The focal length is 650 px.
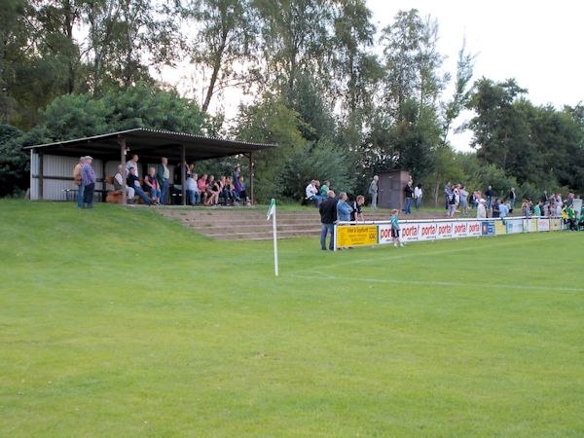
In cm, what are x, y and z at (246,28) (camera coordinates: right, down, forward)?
(-295, -1240, 4234)

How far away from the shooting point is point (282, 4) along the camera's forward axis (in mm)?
43781

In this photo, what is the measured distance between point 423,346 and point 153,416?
3.50 meters

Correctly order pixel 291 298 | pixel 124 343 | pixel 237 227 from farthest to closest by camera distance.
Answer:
pixel 237 227
pixel 291 298
pixel 124 343

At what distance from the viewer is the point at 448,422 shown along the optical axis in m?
4.78

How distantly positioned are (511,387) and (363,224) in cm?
1694

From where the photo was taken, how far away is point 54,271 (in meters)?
14.8

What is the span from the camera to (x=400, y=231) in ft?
80.5

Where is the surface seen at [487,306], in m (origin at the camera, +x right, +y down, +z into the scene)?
(3.03, 1.35, 10.09)

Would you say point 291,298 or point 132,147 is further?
point 132,147

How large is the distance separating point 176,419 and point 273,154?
109 ft

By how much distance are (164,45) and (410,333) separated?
36.7 m

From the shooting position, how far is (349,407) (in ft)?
16.8

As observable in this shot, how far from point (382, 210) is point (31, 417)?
33.0 meters

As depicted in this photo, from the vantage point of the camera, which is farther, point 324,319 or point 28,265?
point 28,265

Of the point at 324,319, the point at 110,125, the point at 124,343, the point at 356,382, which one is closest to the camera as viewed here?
the point at 356,382

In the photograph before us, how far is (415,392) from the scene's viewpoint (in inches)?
217

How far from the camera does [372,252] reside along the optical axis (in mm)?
20969

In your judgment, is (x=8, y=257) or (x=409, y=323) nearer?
(x=409, y=323)

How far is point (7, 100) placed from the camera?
33969mm

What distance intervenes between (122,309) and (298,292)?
328 centimetres

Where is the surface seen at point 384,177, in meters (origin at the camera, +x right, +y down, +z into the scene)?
(5.82, -2.59, 40.66)

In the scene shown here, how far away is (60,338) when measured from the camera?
7.64 metres
